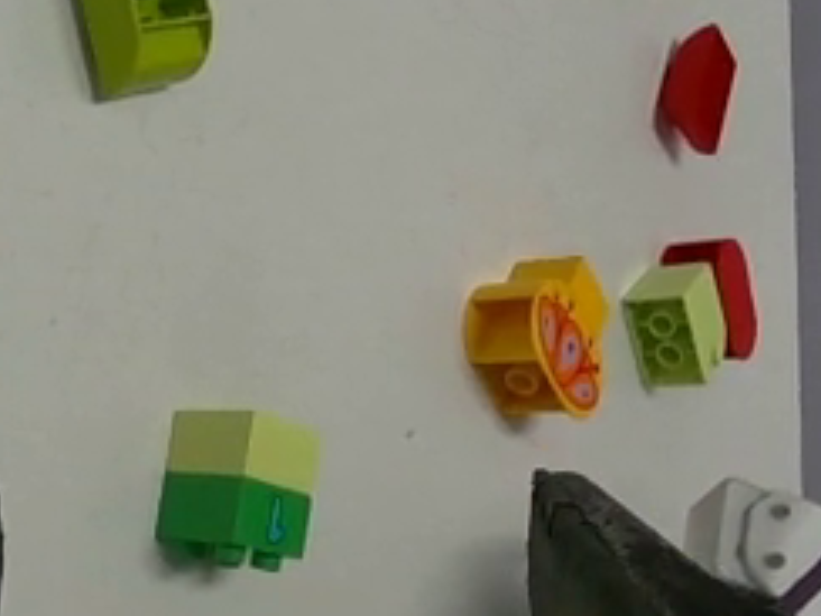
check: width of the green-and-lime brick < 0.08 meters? yes
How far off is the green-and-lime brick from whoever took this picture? 0.373 meters
